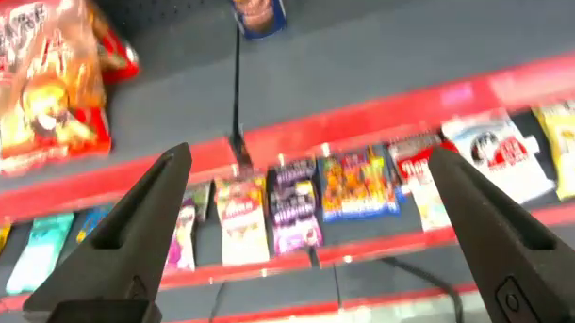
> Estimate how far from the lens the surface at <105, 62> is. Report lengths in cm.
roughly 46.9 centimeters
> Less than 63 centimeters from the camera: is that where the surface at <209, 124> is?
yes
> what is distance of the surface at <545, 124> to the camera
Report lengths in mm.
roughly 658 millimeters
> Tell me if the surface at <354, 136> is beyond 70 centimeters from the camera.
no
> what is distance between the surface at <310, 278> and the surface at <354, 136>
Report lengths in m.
roughly 0.792 meters
